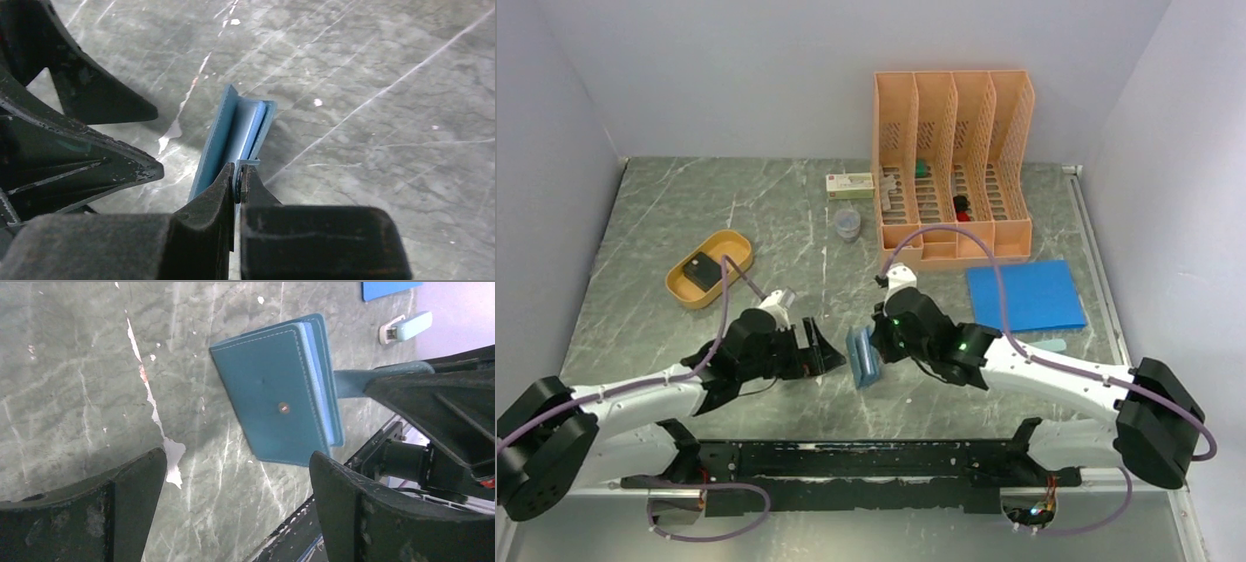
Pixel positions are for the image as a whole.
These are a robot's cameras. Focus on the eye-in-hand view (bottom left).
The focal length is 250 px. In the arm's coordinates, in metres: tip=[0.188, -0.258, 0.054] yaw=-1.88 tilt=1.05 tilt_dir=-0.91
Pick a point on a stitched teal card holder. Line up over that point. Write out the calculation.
Stitched teal card holder: pixel (280, 392)
Going straight down, the gripper lands at: (191, 442)
Offset right in the image ~ 0.038 m
Offset up in the image ~ 0.036 m
Image right, in the arm's axes = (cos(yaw), sin(yaw)) = (cos(-1.88), sin(-1.88)) = (-0.304, -0.953)
Image up, in the arm's axes = (-sin(yaw), cos(yaw)) = (0.953, -0.304)
Move = offset right * image right + offset up * image up = 0.038 * (-0.304, -0.953) + 0.036 * (0.953, -0.304) = (0.023, -0.047) m
New position = tip + move = (0.188, -0.258) + (0.023, -0.047) = (0.211, -0.305) m
Distance to move = sqrt(0.023**2 + (-0.047)**2) = 0.052 m
Lined up before the move (within 0.02 m)? 0.052 >= 0.02, so no
